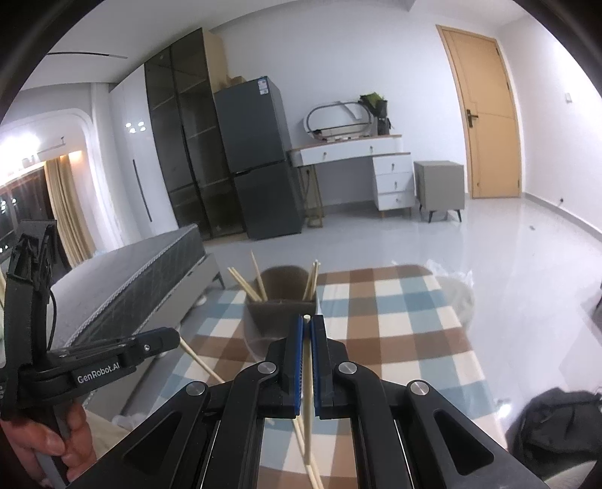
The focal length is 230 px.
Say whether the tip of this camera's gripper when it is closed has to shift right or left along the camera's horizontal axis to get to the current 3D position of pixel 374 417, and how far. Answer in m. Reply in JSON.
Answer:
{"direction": "right", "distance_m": 0.018}

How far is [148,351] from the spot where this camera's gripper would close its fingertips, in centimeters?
13.0

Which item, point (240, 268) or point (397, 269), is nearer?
point (397, 269)

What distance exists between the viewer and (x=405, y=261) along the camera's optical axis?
4.143 ft

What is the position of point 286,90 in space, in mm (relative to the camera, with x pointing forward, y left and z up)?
(1830, 207, 1684)

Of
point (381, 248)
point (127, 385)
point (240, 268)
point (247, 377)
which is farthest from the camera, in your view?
point (240, 268)

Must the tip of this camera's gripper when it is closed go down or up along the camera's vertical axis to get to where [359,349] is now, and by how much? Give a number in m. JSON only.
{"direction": "down", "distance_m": 0.119}

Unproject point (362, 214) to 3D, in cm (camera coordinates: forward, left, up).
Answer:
(216.7, -53.0, 45.4)

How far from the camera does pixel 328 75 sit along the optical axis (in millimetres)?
1709

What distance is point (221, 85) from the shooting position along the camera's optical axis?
1.654 metres

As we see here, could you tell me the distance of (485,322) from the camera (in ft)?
2.334

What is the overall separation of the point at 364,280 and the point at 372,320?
148mm

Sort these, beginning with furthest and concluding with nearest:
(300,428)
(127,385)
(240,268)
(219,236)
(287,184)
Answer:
(219,236)
(287,184)
(240,268)
(127,385)
(300,428)

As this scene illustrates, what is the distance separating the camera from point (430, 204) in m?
1.607

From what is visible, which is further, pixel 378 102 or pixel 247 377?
pixel 378 102

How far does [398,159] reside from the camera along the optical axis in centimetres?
166.3

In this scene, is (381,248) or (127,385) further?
(381,248)

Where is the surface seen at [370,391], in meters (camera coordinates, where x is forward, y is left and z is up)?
(0.064, -0.020, -0.042)

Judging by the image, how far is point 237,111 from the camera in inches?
59.91

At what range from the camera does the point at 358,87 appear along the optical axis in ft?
5.703

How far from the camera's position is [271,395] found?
69mm

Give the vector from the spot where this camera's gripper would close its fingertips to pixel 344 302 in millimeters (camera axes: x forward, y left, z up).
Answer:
(381, -83, -56)

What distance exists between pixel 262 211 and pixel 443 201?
1.502 metres

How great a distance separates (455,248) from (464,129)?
1.589 m

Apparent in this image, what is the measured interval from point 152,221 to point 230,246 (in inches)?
43.39

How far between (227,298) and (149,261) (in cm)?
50.6

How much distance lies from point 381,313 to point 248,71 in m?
2.549
